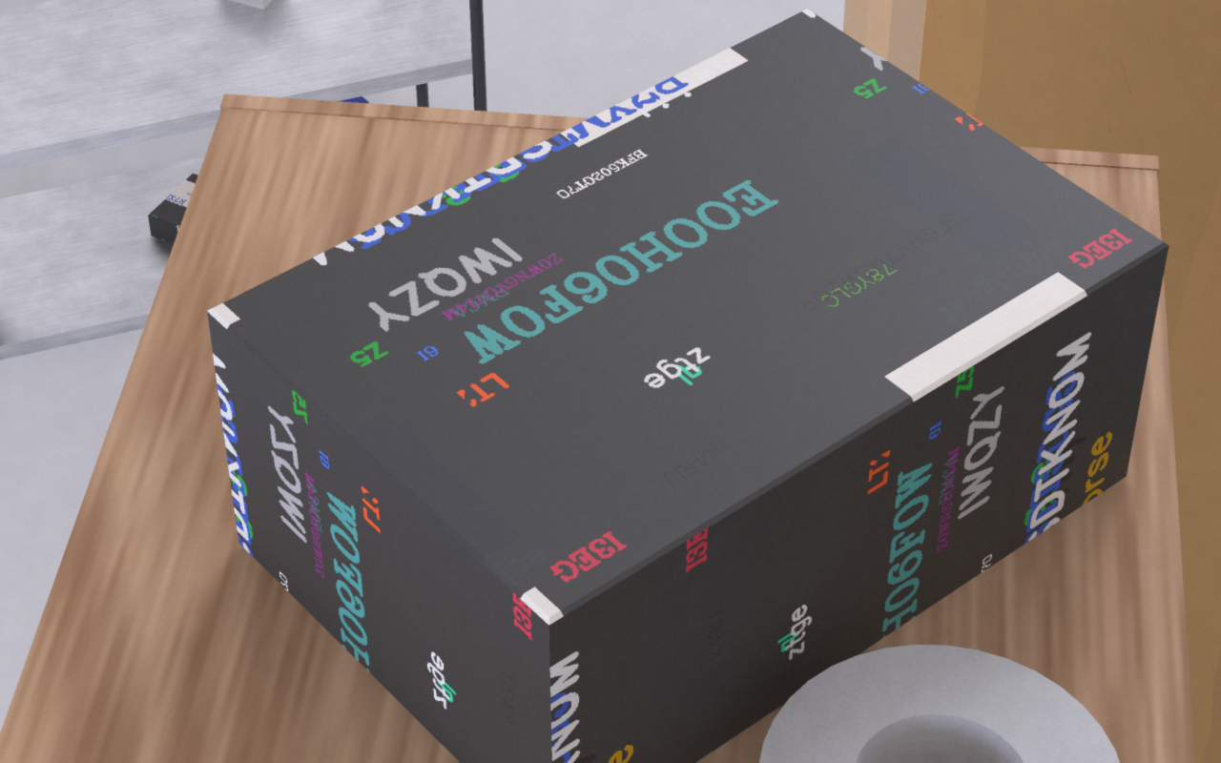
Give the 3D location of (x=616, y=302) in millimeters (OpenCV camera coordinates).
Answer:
(1, -15, 510)

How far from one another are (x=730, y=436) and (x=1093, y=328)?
3.32 inches

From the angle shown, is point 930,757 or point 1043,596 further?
point 1043,596

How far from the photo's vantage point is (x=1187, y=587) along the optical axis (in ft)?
4.89

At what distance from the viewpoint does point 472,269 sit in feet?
1.70

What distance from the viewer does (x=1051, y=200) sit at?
533 mm

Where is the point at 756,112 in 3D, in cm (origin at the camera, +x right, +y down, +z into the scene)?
(3.0, -5.6, 55.4)

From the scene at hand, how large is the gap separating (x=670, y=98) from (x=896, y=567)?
0.362ft

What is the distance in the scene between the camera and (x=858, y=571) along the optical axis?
51.2 cm

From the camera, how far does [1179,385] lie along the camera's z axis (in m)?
1.39

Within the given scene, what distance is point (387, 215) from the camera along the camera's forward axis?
632 mm

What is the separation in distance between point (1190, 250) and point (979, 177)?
817mm

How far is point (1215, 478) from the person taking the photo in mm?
1433

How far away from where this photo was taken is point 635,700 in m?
0.48

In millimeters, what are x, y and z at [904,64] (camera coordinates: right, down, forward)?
(150, -161, 1363)

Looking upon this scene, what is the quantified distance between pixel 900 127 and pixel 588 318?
87mm

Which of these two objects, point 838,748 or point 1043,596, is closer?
point 838,748

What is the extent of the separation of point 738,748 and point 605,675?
0.05 metres

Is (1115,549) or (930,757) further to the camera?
(1115,549)

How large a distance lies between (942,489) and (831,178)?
0.223 feet

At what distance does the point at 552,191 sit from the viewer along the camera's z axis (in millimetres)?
535
